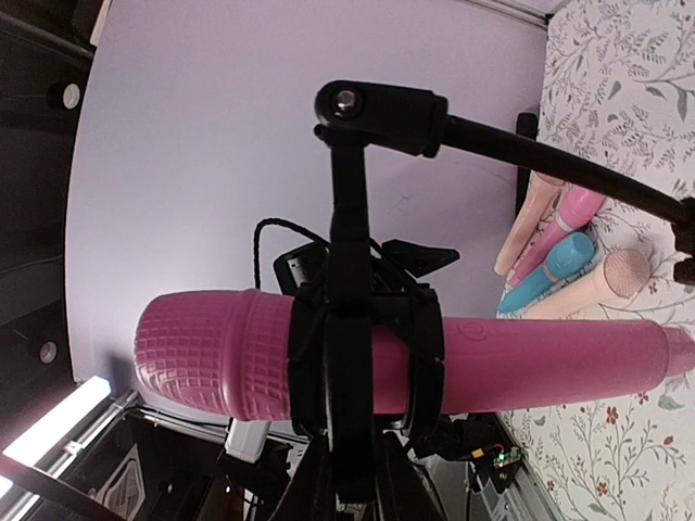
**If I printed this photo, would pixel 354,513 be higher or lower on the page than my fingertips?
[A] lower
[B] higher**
A

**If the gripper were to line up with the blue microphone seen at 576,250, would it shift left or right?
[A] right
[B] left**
A

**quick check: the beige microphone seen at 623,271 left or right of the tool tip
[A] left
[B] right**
B

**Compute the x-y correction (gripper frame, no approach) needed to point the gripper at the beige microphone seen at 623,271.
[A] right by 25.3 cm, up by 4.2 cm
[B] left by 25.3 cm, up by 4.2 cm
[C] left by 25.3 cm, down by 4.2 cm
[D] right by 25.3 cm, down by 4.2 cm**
D

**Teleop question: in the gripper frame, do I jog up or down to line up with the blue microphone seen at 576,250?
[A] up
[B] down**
B

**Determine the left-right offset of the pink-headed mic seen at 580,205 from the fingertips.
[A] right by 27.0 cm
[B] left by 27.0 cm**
A

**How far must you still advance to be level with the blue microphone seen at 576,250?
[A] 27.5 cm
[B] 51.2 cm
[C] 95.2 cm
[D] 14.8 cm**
A

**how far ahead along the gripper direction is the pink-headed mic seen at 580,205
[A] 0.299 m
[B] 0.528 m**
A

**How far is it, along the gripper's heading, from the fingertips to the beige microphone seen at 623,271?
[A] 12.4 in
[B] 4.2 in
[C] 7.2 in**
C

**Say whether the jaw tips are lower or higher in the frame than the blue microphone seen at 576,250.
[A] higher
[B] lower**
B

